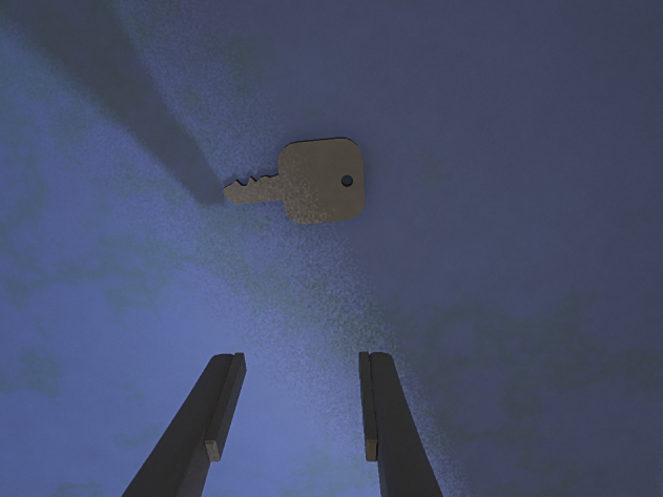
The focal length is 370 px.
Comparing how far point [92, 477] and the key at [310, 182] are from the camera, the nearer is the key at [310, 182].
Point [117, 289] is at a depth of 14.1 cm.
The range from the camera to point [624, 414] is 17.3 cm.
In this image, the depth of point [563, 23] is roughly 10.6 cm.
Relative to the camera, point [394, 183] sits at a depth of 12.5 cm.
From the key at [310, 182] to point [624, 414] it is 18.3 cm.
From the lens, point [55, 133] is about 11.7 cm away.
